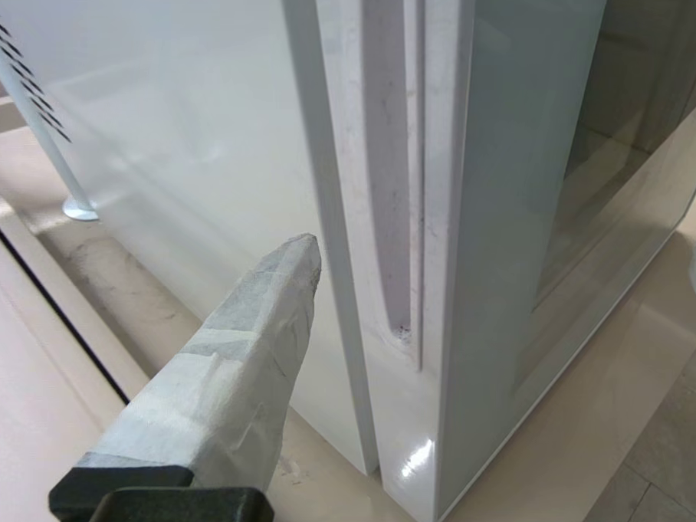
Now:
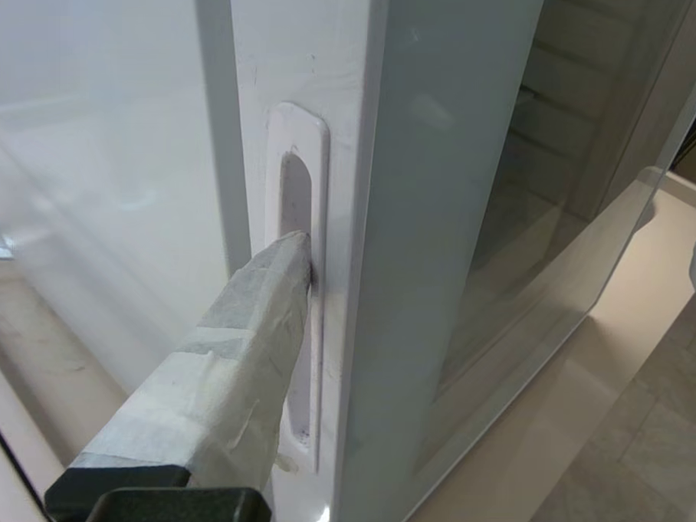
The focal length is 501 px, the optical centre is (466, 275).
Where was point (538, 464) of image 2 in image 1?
[642, 383]
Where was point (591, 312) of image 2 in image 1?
[679, 227]
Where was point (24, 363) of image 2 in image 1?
[122, 313]
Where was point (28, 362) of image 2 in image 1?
[125, 312]
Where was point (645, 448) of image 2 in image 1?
out of view
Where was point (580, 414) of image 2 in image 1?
[682, 330]
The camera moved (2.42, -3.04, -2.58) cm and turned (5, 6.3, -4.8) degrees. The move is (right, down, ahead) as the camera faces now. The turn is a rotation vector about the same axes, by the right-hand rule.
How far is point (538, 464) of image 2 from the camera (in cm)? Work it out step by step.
In image 1: (642, 383)
Lens distortion: small
Without the rotation = (642, 383) rotated by (-5, -6.3, 4.8) degrees = (574, 438)
Disparity in x = 574 - 538 = 36 px
Pixels from centre = 574 - 466 = 108 px
Depth = (focal length * move right - pixels from centre * move ahead) / disparity = (501 * 2.42 - 108 * (-2.58)) / 36 = (1212.42 - (-278.64)) / 36 = 1491.06 / 36 = 41.4 cm
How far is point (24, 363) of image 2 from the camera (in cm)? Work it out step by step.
In image 1: (122, 313)
Lens distortion: small
Without the rotation = (122, 313) rotated by (-5, -6.3, 4.8) degrees = (26, 328)
Disparity in y = 328 - 363 = -35 px
Pixels from centre = 328 - 275 = 53 px
Depth = (focal length * move down - pixels from centre * move ahead) / disparity = (501 * (-3.04) - 53 * (-2.58)) / (-35) = (-1523.04 - (-136.74)) / (-35) = -1386.3 / (-35) = 39.6 cm
